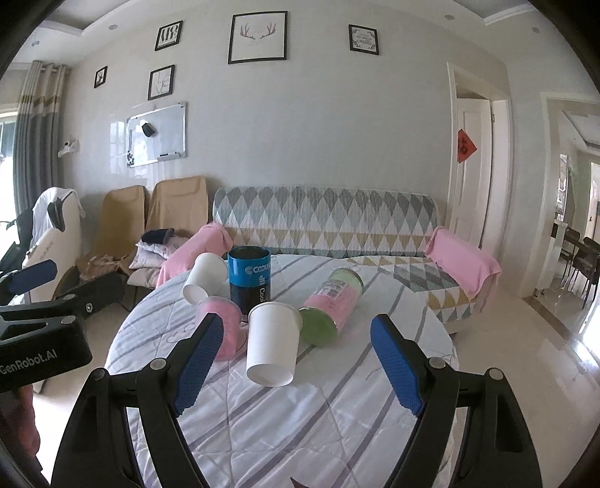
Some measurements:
[request] What's the depth of the blue-capped black can at column 248, row 263 in this frame?
[reply] 31 cm.
[request] Edge to edge, how wide is the green-lidded pink jar at column 326, row 312?
[reply] 6 cm.
[request] Guess how far the white paper cup at column 273, row 334 is from the lens.
[reply] 25 cm.
[request] Please report the distance between the lens and the pink cup at column 219, row 305.
[reply] 29 cm.
[request] How far off is the green-lidded pink jar at column 326, row 312 from whoever took this picture?
[reply] 28 cm.
